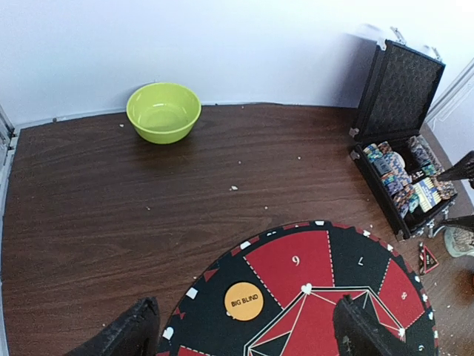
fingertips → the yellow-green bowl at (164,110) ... 14.4 inches.
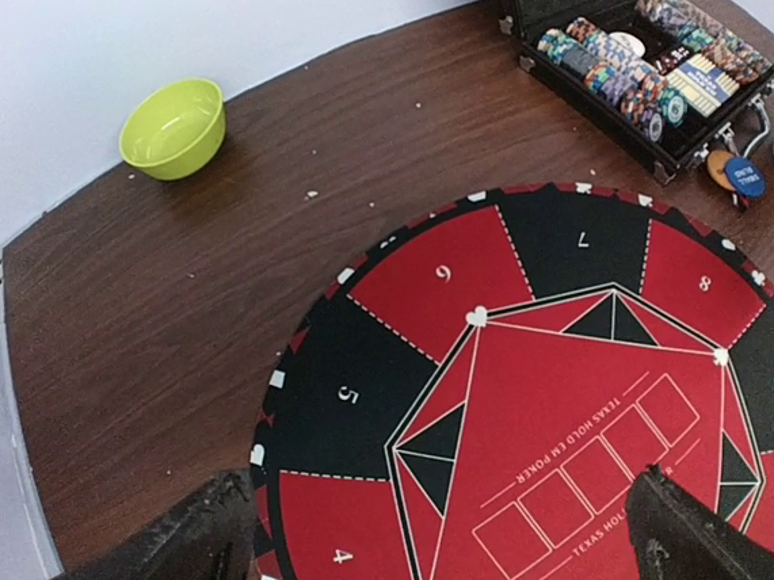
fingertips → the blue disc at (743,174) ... 17.3 inches.
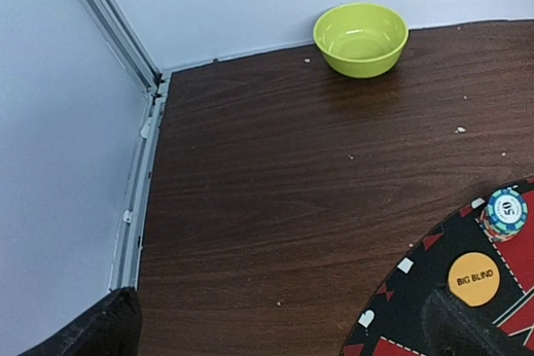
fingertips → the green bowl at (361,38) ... 15.4 inches.
